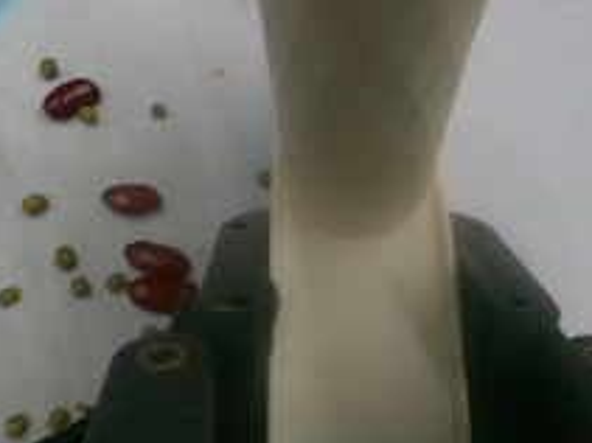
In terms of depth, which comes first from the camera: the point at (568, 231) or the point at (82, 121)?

The point at (82, 121) is closer to the camera.

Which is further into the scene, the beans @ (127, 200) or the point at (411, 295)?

The beans @ (127, 200) is the farther one.

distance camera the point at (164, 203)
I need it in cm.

16.2cm or so.

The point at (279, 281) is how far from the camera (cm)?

Close to 9.0cm.

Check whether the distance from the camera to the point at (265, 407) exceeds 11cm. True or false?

false

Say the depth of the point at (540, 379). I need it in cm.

The point at (540, 379) sits about 7.4cm away.

